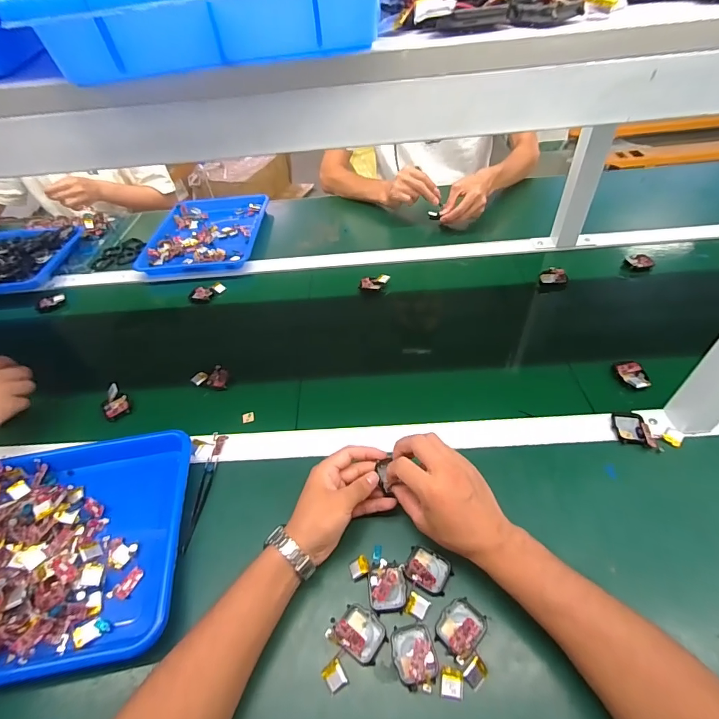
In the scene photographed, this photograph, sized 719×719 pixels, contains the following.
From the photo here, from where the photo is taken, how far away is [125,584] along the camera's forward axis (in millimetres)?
428

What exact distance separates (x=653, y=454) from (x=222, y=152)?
562 mm

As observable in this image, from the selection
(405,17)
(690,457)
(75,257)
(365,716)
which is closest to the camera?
(405,17)

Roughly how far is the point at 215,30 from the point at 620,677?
0.53 meters

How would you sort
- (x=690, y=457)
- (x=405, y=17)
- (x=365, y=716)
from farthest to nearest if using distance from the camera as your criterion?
(x=690, y=457)
(x=365, y=716)
(x=405, y=17)

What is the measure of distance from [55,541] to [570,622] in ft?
1.72

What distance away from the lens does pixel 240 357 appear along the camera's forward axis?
1373 millimetres

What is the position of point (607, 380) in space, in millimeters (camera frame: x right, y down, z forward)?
(355, 30, 573)

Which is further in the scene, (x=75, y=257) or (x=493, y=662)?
(x=75, y=257)

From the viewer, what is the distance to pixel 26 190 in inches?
42.87

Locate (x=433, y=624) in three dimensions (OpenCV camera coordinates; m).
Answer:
(0.072, 0.257, 0.388)

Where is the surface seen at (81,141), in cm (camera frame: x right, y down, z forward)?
(-20.4, -16.0, 29.4)

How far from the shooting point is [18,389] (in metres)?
0.56

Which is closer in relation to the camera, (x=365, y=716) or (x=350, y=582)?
(x=365, y=716)

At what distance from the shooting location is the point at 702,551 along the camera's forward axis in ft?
1.37

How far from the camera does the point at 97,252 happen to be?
2.971ft

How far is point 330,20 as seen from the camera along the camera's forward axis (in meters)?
0.24

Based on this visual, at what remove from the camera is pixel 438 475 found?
38.7cm

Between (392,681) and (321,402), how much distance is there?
0.37 meters

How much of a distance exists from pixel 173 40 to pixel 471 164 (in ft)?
3.12

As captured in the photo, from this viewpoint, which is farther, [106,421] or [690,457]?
[106,421]

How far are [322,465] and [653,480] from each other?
38.5cm

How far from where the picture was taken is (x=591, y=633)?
32.4cm
